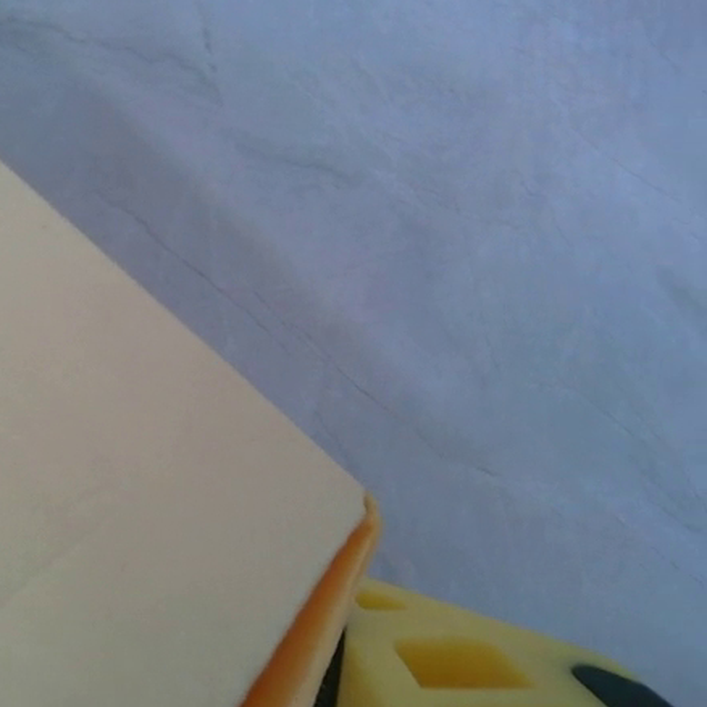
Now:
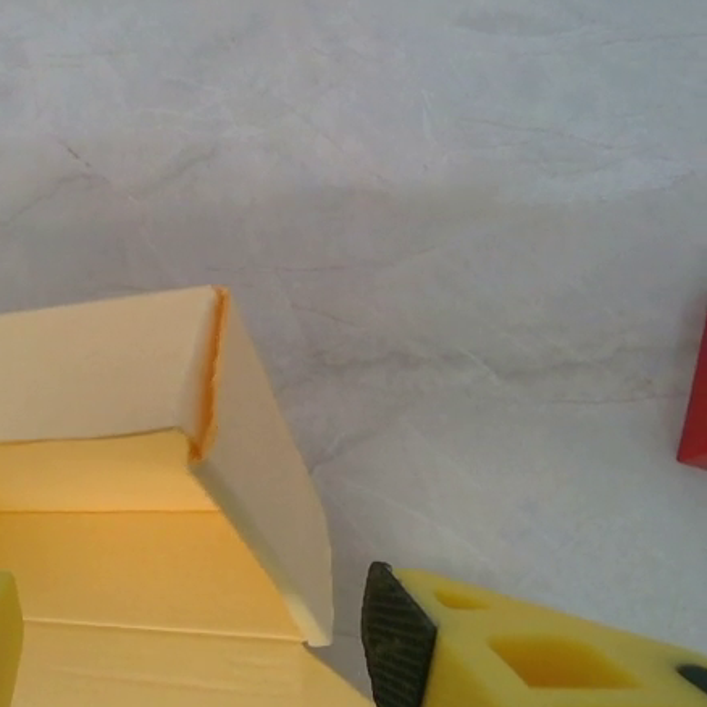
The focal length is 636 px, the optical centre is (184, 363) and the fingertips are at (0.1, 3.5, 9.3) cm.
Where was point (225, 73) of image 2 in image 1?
[420, 112]
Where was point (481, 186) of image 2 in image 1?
[578, 451]
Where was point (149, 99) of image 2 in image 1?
[327, 64]
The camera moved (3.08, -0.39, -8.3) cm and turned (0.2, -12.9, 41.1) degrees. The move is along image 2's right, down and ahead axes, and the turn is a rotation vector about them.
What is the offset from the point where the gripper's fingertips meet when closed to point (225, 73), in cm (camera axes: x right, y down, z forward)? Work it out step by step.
Match in image 1: (420, 112)
Lens distortion: small
With the camera's turn undone = (420, 112) rotated by (-0.2, 12.9, -41.1) degrees = (334, -56)
Parallax in y = -56 - 73 = -129 px
Pixels from centre = -56 - 363 = -419 px
Depth = (focal length * move down - pixels from centre * move ahead) / parallax = (636 * (-0.39) - (-419) * (-8.3)) / (-129) = (-248.04 - 3477.7) / (-129) = -3725.74 / (-129) = 28.9 cm
Right of the camera = (x - centre x) * depth / focal length = (225 - 184) * 28.9 / 636 = 1.9 cm
Down from the camera = (y - centre y) * depth / focal length = (73 - 363) * 28.9 / 636 = -13.2 cm
Offset = (right, down, depth) - fingertips = (1.9, -13.2, 28.9) - (0.1, 3.5, 9.3) = (1.8, -16.7, 19.6) cm
Between the fingers? no
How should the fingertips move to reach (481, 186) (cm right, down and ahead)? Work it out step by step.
Match in image 1: (578, 451)
Lens distortion: small
With the camera's turn undone = (578, 451) rotated by (-0.2, 12.9, -41.1) degrees = (751, 80)
Parallax in x = 751 - 481 = 270 px
Pixels from centre = 751 - 184 = 567 px
Depth = (focal length * move right - pixels from centre * move ahead) / parallax = (636 * 3.08 - 567 * (-8.3)) / 270 = (1958.88 - (-4706.1)) / 270 = 6664.98 / 270 = 24.7 cm
Right of the camera ~ 11.7 cm
Down from the camera ~ -7.0 cm
Offset = (right, down, depth) - fingertips = (11.7, -7.0, 24.7) - (0.1, 3.5, 9.3) = (11.6, -10.5, 15.4) cm
Between the fingers? no
